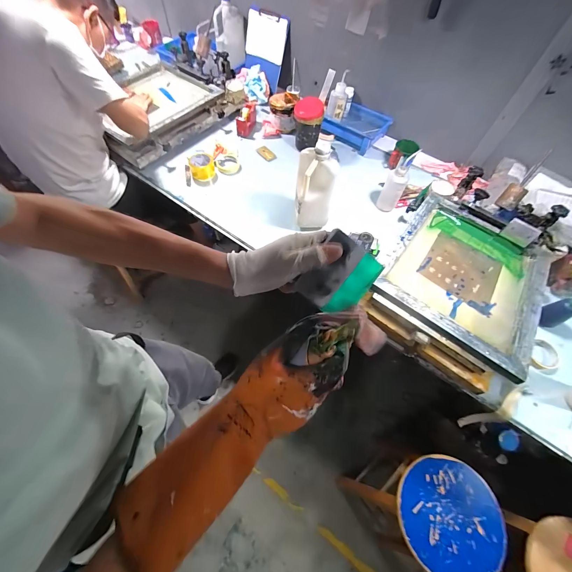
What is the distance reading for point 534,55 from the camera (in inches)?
40.98

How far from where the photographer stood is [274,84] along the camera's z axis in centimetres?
147.3

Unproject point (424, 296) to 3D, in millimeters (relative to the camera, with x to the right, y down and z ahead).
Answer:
(360, 27, 721)

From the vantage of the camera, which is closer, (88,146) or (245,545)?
(88,146)

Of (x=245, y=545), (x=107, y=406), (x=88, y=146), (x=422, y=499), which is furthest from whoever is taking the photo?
(x=245, y=545)

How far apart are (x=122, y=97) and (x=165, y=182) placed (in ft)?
1.02

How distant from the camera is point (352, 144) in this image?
1.23 metres

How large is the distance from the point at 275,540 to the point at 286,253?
1.41m

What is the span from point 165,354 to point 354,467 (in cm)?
106.2

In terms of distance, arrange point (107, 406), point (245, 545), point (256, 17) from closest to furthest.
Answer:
point (107, 406) → point (245, 545) → point (256, 17)

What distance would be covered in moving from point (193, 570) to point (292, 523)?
0.41 m

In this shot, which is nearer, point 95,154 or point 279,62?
point 95,154

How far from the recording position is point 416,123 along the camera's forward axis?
62.00 inches

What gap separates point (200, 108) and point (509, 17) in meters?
1.16

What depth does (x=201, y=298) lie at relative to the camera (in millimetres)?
1744

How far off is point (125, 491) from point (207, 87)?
148.2 centimetres

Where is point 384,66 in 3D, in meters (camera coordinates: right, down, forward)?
(0.476, -1.056, 1.338)

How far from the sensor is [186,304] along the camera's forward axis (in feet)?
5.67

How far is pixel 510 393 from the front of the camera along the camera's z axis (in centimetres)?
74.4

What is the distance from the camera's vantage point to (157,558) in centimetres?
25.4

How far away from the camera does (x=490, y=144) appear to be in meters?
1.13

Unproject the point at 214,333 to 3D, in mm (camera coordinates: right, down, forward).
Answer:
(-442, 294, 1723)

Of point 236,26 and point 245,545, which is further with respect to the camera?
point 236,26
